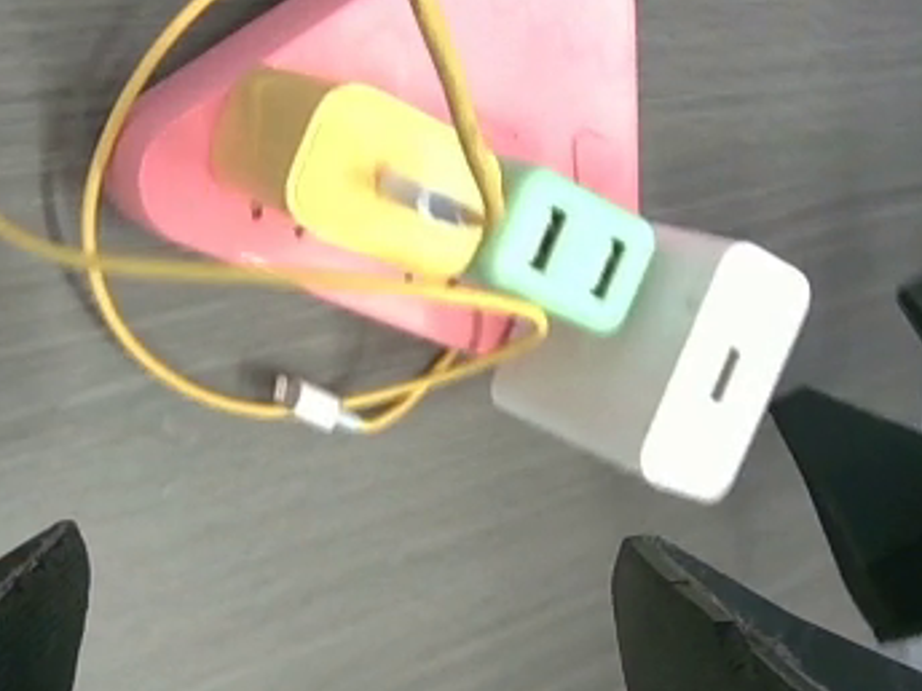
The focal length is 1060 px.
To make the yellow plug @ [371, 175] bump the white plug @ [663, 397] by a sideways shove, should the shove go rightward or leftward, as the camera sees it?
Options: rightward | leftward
rightward
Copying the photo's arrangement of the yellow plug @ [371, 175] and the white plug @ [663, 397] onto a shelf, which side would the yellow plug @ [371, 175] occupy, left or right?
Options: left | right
left
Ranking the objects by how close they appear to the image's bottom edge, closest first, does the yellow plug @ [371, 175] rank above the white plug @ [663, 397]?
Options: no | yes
no
